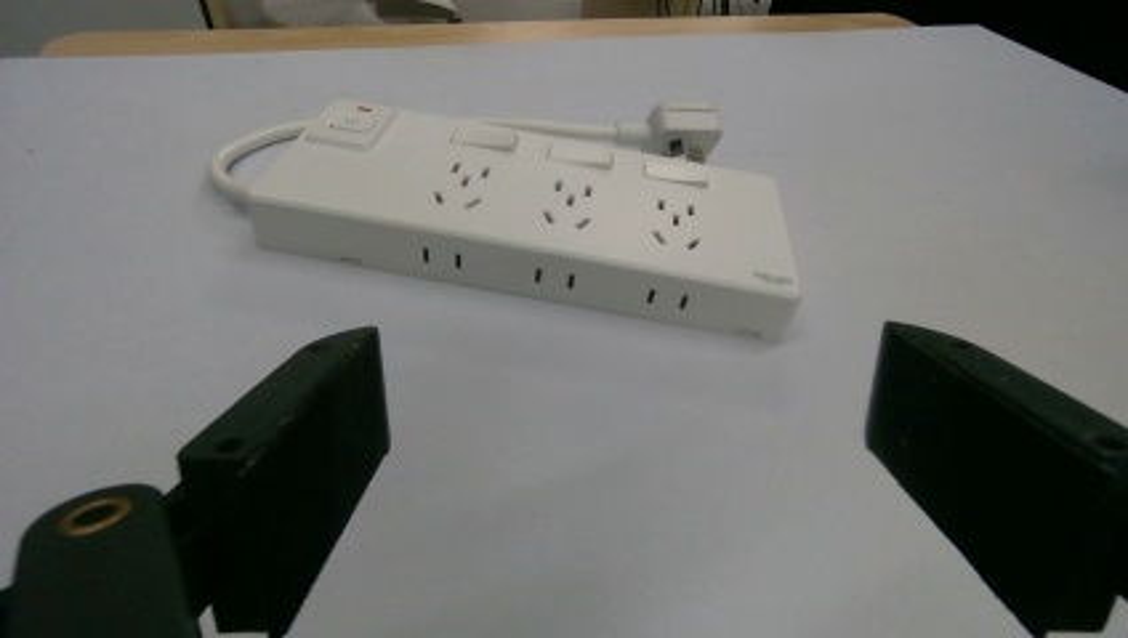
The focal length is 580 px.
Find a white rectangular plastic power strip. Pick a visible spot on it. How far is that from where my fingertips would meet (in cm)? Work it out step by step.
Where the fingertips would meet: pixel (616, 352), depth ≈ 11.2 cm
White rectangular plastic power strip: pixel (464, 203), depth ≈ 22.7 cm
Ahead = object depth - fingertip depth = 22.7 - 11.2 = 11.5 cm
Right of the fingertips ≈ -4.9 cm
Down from the fingertips ≈ -5.2 cm
Total distance = sqrt(ahead^2 + right^2 + down^2) = sqrt(11.5^2 + (-4.9)^2 + (-5.2)^2) = 13.5 cm
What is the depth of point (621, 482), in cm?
17.5
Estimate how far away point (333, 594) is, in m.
0.142
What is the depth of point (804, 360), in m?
0.222
